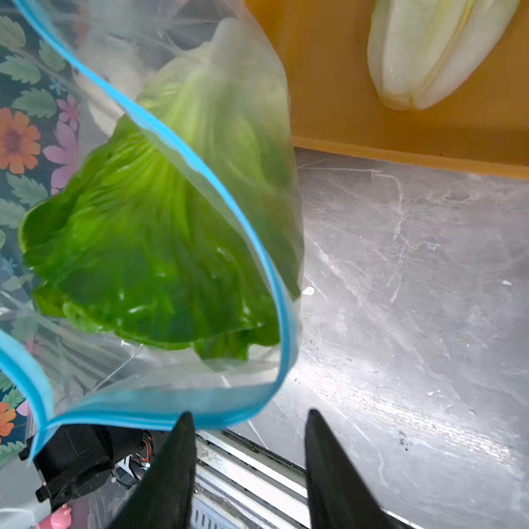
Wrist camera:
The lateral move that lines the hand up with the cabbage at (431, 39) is 13.7 cm right.
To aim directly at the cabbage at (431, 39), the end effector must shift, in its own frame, up.
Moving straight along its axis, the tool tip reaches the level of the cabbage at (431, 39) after 19.9 cm.
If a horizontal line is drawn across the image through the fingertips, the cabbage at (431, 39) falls above it.
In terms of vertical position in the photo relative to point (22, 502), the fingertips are further up.
